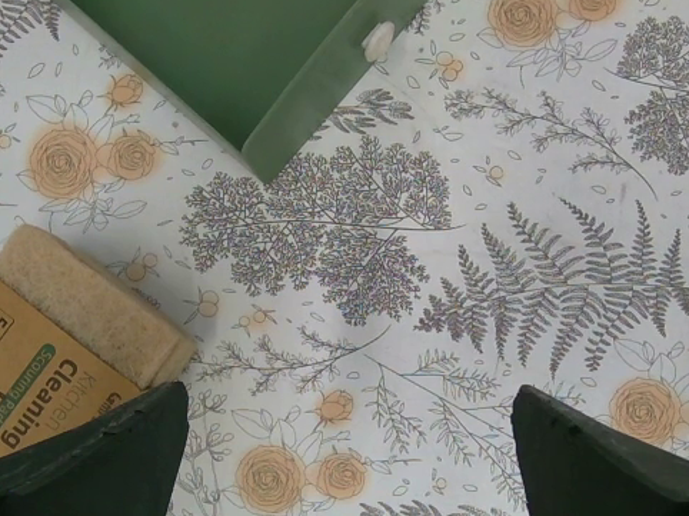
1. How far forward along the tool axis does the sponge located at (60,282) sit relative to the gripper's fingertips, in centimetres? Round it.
11 centimetres
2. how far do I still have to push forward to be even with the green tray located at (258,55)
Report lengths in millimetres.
243 millimetres
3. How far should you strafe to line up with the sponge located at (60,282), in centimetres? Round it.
14 centimetres left
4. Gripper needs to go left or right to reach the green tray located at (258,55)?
left
